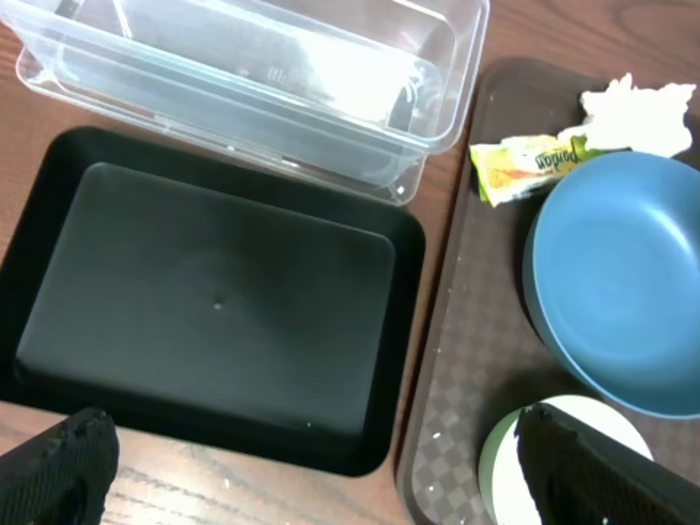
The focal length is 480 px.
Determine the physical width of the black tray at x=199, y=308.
195 mm
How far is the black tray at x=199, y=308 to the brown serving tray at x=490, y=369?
225 mm
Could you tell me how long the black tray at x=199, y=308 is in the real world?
277 mm
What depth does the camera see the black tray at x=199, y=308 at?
343 mm
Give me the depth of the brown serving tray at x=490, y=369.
363 mm
